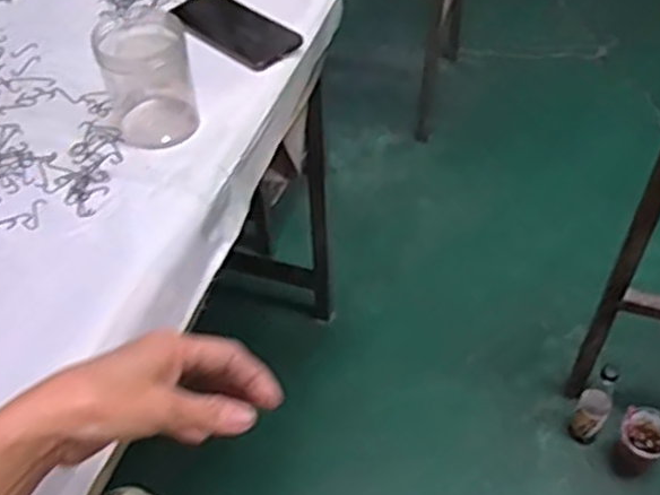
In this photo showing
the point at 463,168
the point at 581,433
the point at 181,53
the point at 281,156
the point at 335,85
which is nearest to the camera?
the point at 181,53

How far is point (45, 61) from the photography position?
957mm

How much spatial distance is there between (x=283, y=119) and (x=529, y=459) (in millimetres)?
874

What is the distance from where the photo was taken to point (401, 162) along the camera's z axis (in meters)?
1.984

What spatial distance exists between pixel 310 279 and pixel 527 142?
2.311 feet

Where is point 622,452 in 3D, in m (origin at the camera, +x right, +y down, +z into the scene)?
(0.559, 0.393, 1.435)

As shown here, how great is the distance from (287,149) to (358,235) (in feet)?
2.768

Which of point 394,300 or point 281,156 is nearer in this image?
point 281,156

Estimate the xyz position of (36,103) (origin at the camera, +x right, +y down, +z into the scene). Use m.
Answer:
(-0.329, -0.162, 0.899)

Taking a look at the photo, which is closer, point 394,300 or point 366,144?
point 394,300

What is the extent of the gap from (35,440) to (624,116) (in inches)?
75.52

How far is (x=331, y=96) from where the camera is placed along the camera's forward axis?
2.207 m

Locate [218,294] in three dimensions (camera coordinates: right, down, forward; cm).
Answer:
(-23.0, 9.8, 163.2)

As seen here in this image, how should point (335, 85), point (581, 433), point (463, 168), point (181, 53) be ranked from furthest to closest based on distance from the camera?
point (335, 85) → point (463, 168) → point (581, 433) → point (181, 53)

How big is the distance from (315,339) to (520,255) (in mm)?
510

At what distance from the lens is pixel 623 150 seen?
6.159ft

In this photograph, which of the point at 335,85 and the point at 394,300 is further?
the point at 335,85

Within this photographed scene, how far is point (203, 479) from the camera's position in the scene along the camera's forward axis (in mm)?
1440

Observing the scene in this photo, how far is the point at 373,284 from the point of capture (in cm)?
173.5

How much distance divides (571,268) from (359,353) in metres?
0.517

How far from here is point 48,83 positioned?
3.029ft

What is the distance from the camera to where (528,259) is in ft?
5.687

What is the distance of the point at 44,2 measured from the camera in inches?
41.33
